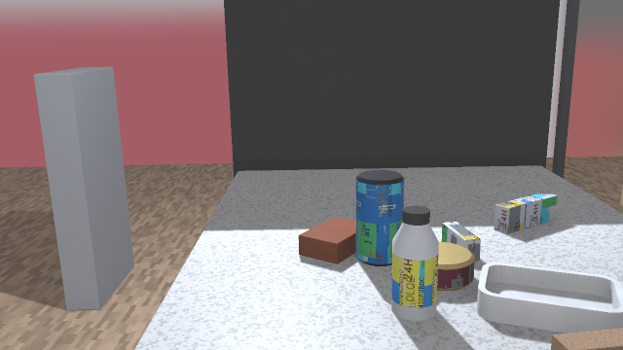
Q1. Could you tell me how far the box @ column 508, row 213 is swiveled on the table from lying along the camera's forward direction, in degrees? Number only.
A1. 58

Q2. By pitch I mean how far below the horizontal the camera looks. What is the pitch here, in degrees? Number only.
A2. 14

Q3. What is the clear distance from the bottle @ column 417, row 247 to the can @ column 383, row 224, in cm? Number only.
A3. 9.7

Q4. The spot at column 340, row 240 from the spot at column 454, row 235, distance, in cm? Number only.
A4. 16.6

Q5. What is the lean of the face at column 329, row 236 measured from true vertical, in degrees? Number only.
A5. 89

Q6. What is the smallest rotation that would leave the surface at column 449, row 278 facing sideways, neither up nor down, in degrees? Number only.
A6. 0

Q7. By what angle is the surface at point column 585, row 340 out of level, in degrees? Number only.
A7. 0

